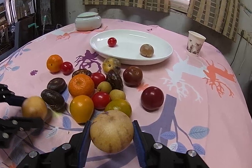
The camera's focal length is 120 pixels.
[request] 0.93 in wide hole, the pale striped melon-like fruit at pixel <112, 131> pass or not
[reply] No.
